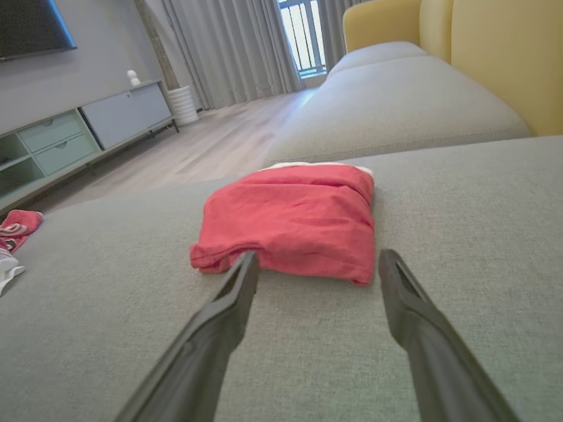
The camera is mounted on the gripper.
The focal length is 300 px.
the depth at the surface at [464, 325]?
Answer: The depth is 16.0 centimetres.
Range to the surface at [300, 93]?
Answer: Roughly 346.4 centimetres.
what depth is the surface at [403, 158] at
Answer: The surface at [403, 158] sits about 38.8 centimetres away.
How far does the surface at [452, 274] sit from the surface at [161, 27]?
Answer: Looks like 426.4 centimetres.
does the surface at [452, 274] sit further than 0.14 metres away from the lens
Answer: yes
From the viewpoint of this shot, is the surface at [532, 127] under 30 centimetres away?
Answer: no
